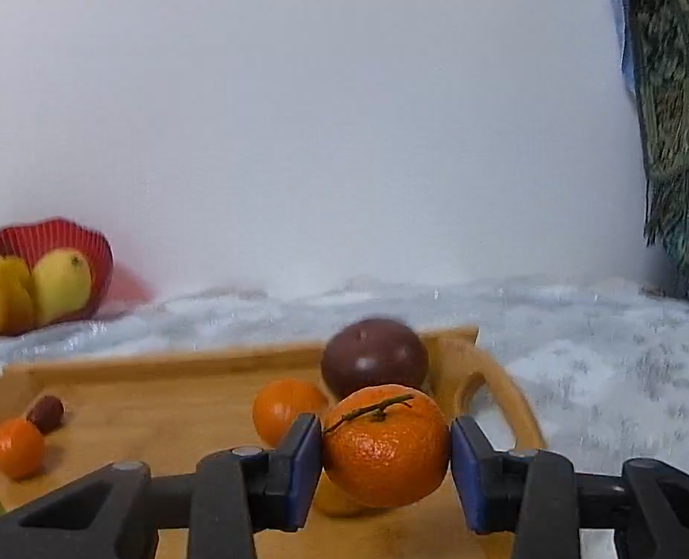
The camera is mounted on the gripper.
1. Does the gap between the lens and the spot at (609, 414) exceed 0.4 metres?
No.
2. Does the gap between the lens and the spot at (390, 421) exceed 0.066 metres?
Yes.
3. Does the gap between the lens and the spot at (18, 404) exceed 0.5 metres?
No.
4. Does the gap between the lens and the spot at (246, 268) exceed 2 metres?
No.
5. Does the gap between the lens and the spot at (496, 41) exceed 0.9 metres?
No.
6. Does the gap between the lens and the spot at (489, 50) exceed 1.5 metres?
No.
